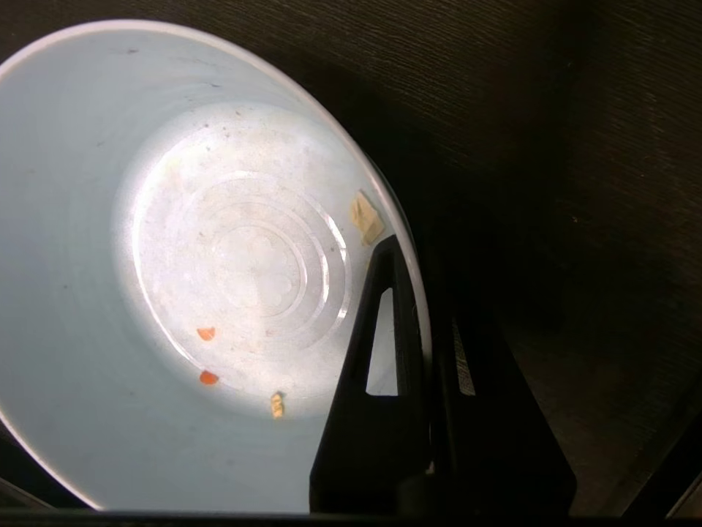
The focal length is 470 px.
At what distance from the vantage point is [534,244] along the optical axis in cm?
13.0

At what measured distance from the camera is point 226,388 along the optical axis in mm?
162

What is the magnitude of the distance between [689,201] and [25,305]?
0.606 ft

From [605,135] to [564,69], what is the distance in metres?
0.020

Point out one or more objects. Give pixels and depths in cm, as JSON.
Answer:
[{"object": "scraps", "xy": [204, 334], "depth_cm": 16.1}, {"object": "dish", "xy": [91, 257], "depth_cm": 15.0}]

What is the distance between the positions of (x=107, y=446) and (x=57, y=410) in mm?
17

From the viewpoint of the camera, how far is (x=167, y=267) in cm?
15.8

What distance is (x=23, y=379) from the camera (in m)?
0.133

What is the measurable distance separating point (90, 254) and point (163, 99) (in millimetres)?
55

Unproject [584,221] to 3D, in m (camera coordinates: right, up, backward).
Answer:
(0.065, 0.012, -0.126)

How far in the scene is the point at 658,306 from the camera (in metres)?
0.125

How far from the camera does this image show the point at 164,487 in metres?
0.137

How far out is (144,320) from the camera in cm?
16.2

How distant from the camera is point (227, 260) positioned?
0.499 feet

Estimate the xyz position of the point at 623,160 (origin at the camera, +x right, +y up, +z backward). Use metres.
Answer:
(0.073, 0.027, -0.121)
